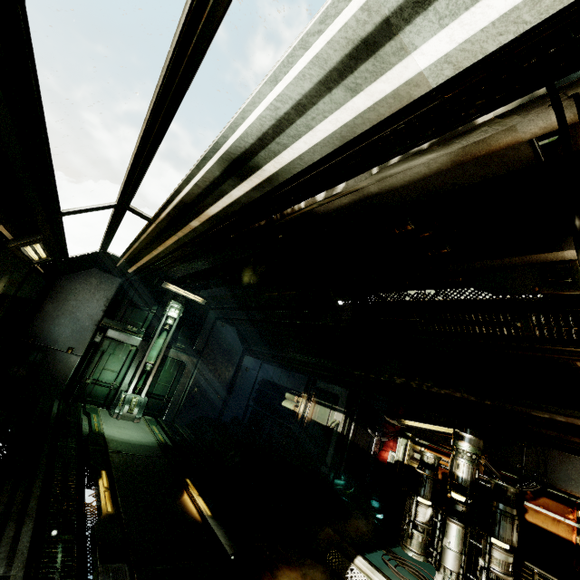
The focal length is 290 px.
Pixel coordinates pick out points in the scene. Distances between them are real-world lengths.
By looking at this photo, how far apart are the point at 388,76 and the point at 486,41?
365mm

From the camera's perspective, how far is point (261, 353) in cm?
1113

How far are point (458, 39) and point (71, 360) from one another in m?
11.2

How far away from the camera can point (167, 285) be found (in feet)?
33.5

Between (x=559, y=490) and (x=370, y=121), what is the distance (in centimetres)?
676

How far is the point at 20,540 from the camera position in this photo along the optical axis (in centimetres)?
341

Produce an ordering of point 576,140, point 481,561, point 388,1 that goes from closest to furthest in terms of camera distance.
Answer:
point 388,1 → point 576,140 → point 481,561

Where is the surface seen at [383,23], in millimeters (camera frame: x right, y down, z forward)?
(365, -1038, 1128)

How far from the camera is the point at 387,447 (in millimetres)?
8758

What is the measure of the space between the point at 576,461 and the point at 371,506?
15.0ft

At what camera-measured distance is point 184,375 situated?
1092 cm

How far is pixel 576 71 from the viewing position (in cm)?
131

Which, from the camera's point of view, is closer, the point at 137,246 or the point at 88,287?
the point at 137,246

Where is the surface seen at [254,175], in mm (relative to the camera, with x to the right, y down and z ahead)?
(-280, -898, 2271)

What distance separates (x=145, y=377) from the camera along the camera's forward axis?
986 centimetres

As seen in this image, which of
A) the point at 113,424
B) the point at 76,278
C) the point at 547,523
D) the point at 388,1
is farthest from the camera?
the point at 76,278

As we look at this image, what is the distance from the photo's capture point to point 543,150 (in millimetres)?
2279

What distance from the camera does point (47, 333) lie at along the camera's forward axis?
341 inches

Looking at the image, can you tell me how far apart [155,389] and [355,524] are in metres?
7.63

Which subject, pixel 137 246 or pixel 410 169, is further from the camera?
pixel 137 246

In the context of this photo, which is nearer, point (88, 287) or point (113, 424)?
point (113, 424)

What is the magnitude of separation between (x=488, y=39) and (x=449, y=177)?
191 cm

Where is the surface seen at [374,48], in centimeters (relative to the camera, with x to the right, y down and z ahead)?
(36, -101, 122)
